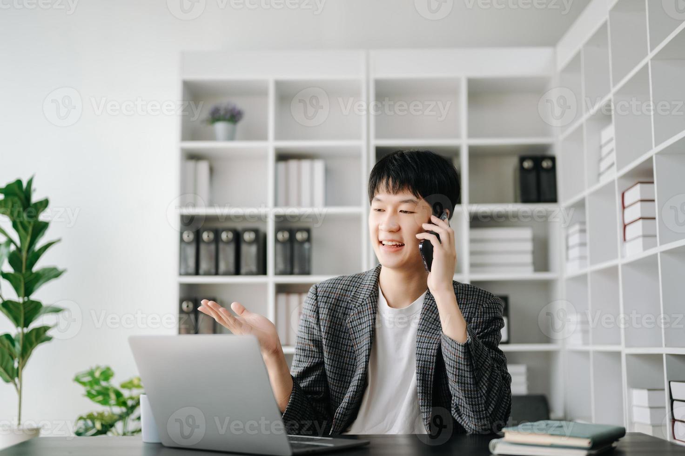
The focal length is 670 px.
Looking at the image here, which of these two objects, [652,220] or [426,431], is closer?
[426,431]

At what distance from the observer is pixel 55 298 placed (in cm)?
369

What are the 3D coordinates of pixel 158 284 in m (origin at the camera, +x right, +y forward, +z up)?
(-1.00, 3.67, -0.31)

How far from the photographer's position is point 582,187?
3.26 metres

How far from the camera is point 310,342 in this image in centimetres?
175

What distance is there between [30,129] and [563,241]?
2.98 metres

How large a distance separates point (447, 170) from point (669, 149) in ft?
3.04

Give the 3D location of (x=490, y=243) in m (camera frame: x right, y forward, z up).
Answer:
(0.75, 3.42, -0.08)

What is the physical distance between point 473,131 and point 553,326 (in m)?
1.14

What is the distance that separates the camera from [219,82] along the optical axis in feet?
11.5

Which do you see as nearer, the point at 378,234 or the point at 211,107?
the point at 378,234

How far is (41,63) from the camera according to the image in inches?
151

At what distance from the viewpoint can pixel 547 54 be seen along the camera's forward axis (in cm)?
348

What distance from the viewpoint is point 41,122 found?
3809 millimetres

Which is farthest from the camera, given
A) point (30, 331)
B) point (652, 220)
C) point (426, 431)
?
point (30, 331)

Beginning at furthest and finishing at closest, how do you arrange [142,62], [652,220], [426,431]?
[142,62] > [652,220] > [426,431]

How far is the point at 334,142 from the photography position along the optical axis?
135 inches

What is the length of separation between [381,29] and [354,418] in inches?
106

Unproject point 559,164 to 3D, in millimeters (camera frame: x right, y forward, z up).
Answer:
(1099, 3406, 324)

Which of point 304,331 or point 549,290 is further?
point 549,290

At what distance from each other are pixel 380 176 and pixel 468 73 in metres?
1.88

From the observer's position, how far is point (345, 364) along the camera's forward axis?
1709 mm

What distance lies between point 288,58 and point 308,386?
7.31 feet
